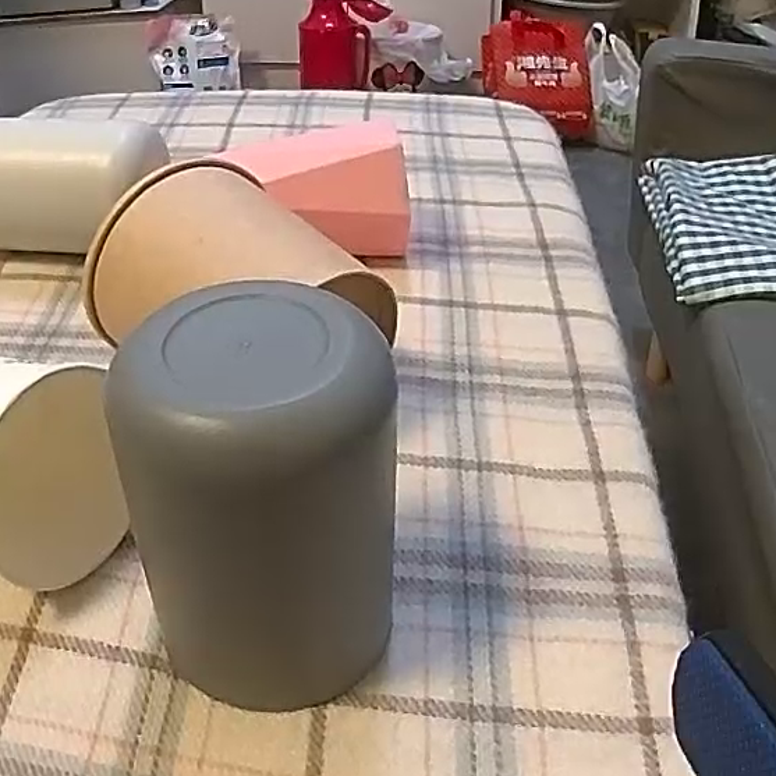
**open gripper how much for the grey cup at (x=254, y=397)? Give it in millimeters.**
about 63mm

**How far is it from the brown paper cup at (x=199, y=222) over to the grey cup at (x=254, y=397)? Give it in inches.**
about 5.2in

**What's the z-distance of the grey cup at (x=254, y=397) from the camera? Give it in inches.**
about 7.1in

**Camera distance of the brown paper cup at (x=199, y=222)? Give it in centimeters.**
about 29.5cm

